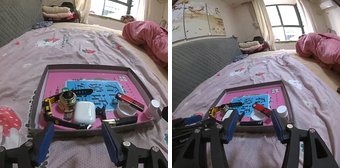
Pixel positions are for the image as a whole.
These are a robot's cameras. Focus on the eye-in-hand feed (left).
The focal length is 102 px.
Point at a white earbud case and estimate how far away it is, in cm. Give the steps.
Pixel: (84, 112)
Opposite edges: (74, 112), (95, 114)
Apparent size = √((95 − 74)² + (114 − 112)²) = 21 px
Real size ≈ 4.2 cm
Depth = focal length × real size / apparent size = 102 × 4.2 / 21 = 20.4 cm
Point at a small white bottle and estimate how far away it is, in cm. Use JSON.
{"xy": [152, 108], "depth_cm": 19.5}
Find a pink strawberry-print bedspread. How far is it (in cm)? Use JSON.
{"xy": [3, 76], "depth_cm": 28.7}
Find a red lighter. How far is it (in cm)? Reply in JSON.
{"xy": [129, 100], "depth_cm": 22.2}
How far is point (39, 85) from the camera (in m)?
0.24
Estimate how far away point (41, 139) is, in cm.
7.9
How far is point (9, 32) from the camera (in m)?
0.60
